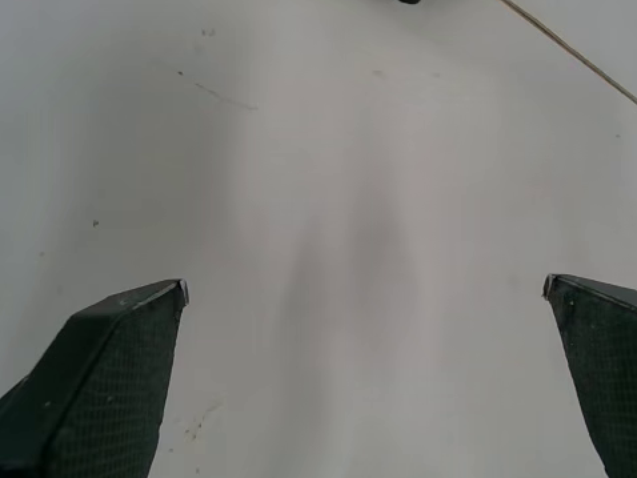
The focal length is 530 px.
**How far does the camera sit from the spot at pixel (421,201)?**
0.183m.

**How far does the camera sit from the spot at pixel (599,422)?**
0.079m.

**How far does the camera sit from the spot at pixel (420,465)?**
0.140m.

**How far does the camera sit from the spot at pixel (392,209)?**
0.179m.

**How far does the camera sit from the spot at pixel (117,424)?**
0.071m.

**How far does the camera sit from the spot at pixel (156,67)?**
0.176m.

